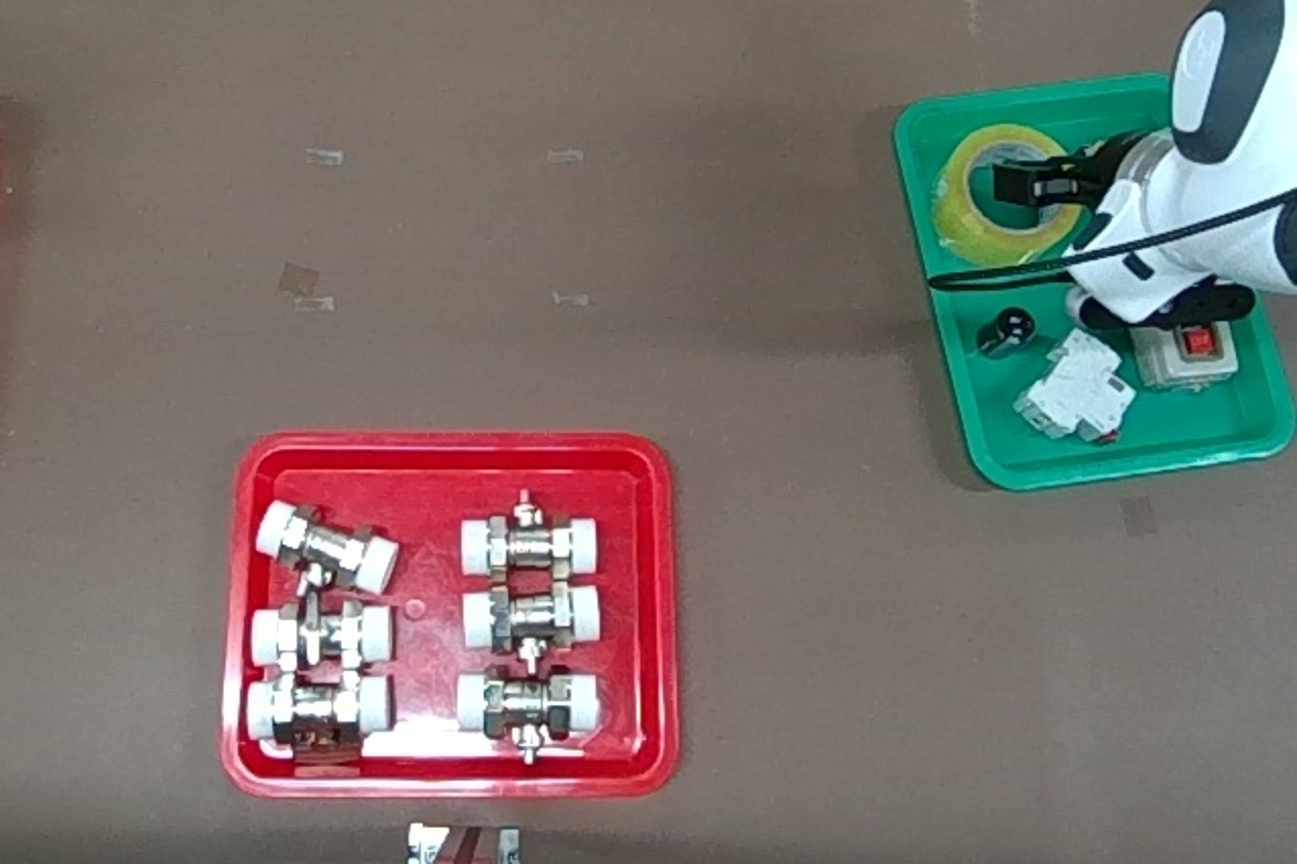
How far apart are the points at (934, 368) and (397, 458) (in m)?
0.439
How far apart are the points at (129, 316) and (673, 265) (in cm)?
45.7
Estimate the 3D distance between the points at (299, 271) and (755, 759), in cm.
52.6
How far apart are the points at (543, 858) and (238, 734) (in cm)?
23.8
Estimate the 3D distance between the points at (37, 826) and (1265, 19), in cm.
96.3
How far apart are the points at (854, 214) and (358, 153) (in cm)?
42.8
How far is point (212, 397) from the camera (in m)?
1.078
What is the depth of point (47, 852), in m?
0.964
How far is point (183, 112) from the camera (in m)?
1.162
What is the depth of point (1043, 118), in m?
1.148
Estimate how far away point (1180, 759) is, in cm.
98.9
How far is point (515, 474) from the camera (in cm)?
105.4
